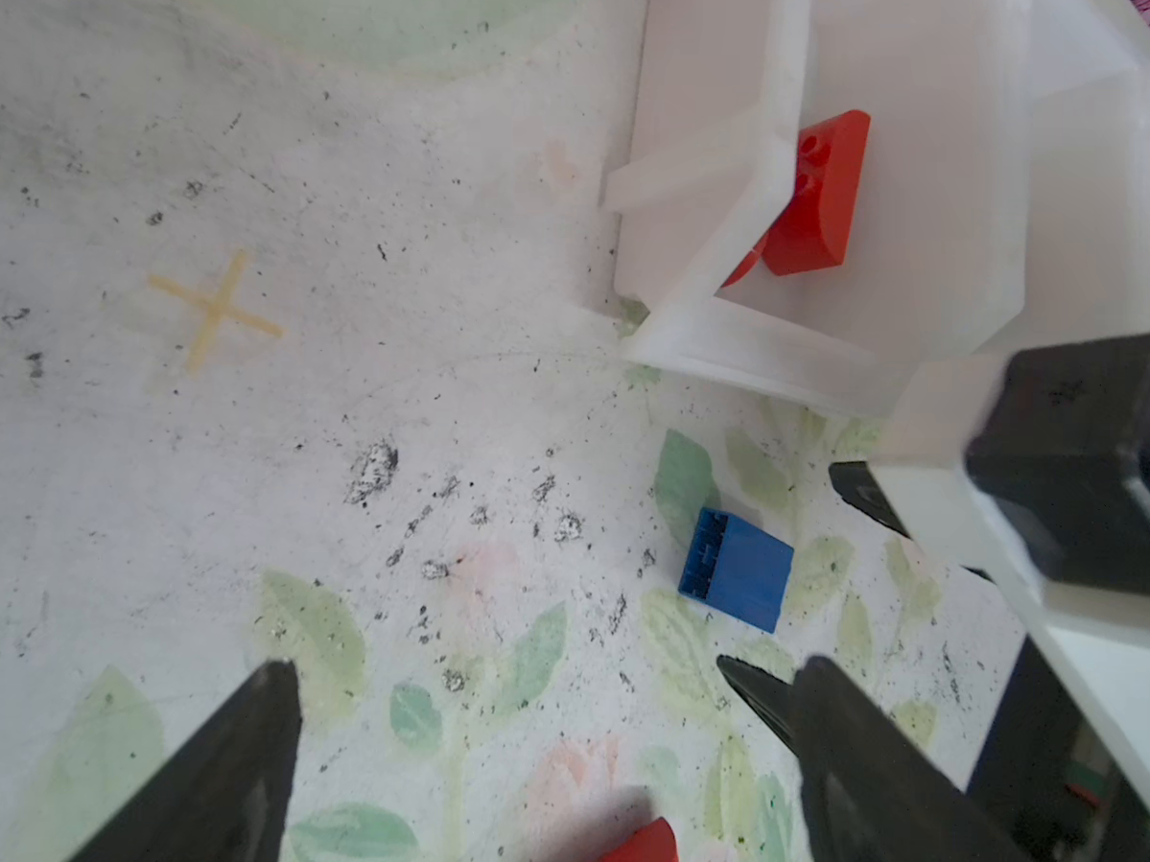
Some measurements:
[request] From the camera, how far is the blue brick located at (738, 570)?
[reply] 9.2 inches from the camera.
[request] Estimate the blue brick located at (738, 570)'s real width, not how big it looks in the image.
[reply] About 1.6 inches across.
